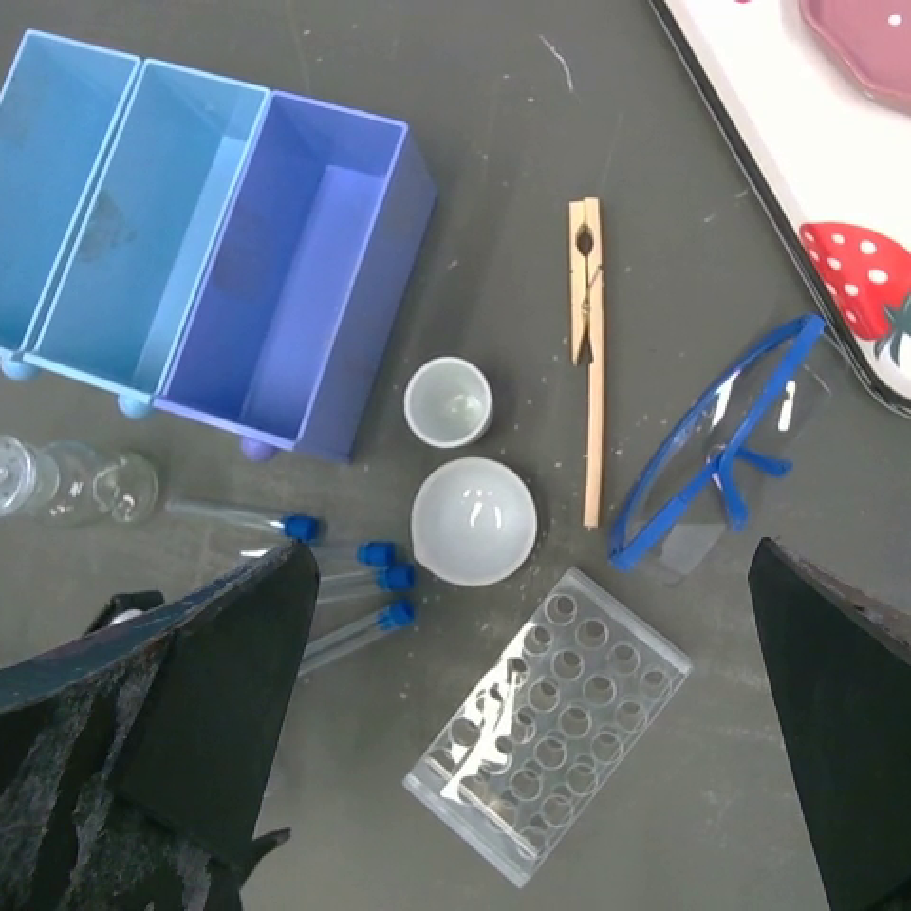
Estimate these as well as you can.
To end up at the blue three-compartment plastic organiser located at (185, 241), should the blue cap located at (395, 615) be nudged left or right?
left
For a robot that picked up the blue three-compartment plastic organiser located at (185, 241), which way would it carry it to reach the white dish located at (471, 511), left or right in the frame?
right
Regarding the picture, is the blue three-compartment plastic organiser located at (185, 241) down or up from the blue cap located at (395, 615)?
up
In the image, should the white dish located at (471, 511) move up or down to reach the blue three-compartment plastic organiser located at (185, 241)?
up
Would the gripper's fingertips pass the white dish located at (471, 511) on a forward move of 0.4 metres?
yes
